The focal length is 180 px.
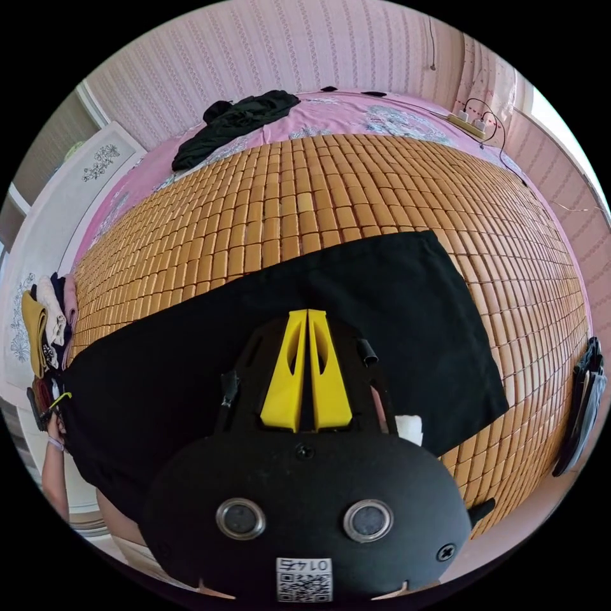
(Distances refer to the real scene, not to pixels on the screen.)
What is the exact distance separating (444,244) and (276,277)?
208 millimetres

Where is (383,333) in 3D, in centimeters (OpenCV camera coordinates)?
(7.0, 2.0, 15.4)

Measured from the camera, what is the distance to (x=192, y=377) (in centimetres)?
16.7

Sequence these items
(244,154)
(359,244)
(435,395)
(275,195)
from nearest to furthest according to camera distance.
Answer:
(435,395) < (359,244) < (275,195) < (244,154)

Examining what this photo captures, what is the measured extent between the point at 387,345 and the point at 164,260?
33.6 centimetres

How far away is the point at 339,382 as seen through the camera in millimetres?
71

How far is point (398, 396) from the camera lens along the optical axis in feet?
0.441

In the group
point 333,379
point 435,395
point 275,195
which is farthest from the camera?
point 275,195

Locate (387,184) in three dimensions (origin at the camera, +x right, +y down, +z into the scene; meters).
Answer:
(0.120, -0.187, 0.212)

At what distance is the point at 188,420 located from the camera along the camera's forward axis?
0.154 metres

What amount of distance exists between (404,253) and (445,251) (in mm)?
59

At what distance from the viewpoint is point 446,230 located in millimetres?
179

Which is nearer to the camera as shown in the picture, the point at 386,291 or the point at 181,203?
the point at 386,291

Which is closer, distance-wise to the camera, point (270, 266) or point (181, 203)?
point (270, 266)

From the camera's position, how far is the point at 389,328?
15.4cm

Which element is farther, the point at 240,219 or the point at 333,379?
the point at 240,219

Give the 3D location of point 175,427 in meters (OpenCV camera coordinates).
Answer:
(-0.158, 0.139, 0.153)

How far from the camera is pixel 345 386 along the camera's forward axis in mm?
69

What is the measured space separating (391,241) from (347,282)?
0.244ft

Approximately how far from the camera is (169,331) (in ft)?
0.613

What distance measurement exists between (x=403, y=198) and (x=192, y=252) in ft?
1.029

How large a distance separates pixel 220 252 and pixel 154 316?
0.436ft

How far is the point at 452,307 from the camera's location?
15.0 cm
